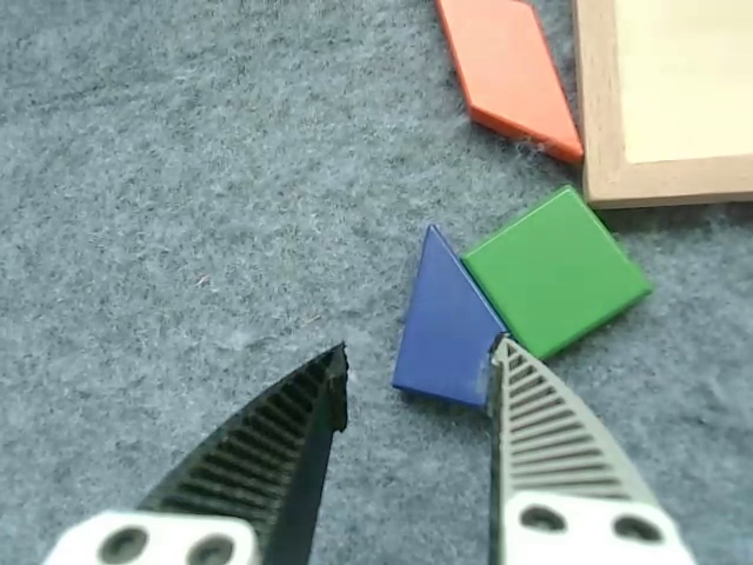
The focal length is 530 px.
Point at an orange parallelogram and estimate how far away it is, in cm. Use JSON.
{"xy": [507, 73], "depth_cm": 15.0}
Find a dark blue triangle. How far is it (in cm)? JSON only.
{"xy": [445, 324], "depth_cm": 14.2}
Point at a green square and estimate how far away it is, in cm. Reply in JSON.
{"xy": [553, 273], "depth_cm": 13.7}
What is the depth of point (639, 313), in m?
0.140
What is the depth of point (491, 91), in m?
0.150
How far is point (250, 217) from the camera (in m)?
0.173
